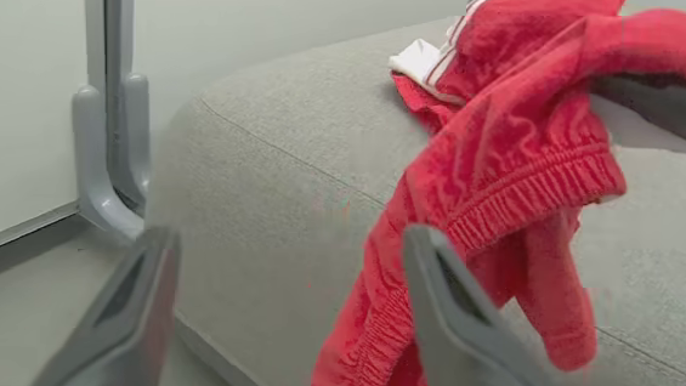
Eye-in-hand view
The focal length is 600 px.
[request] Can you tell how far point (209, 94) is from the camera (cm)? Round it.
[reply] 55 centimeters
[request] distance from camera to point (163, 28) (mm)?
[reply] 785 millimeters
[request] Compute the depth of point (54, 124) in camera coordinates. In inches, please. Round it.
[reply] 28 inches
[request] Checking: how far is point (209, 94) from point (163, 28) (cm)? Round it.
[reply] 29 centimeters
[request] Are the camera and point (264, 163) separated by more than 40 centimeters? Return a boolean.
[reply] true
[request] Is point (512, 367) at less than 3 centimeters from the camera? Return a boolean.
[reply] false
